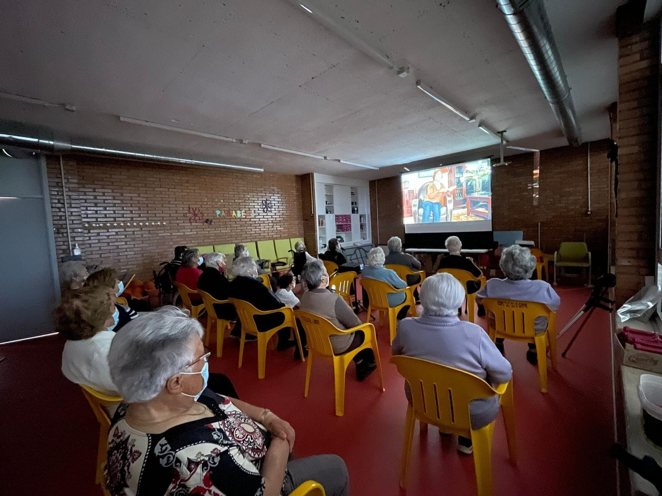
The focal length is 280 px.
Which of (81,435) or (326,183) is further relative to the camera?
(326,183)

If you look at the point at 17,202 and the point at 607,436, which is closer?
the point at 607,436

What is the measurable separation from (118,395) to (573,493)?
8.12ft

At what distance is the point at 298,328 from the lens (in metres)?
3.21

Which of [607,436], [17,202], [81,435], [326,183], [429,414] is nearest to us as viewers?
[429,414]

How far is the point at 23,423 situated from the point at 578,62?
6303 mm

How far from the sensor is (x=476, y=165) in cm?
707

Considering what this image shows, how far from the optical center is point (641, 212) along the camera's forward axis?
2311mm

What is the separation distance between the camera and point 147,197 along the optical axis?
5859 millimetres

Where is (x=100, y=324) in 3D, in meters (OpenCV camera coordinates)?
(-1.32, 0.44, 1.63)

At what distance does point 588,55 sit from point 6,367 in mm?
7474

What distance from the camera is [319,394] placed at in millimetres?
2469

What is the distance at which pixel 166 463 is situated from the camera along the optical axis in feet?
2.51

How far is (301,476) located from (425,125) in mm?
4938

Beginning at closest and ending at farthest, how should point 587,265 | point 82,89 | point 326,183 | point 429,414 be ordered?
point 429,414 < point 82,89 < point 587,265 < point 326,183

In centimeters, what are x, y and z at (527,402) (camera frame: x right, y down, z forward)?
(150, 118, 217)

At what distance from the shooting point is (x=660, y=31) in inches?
84.6

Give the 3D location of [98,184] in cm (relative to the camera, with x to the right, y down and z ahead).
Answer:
(-427, -116, 521)

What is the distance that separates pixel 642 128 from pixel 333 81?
2.73 m

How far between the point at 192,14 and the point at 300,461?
9.22ft

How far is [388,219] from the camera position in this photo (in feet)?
33.6

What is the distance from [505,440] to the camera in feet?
5.96

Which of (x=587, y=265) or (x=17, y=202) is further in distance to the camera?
(x=587, y=265)
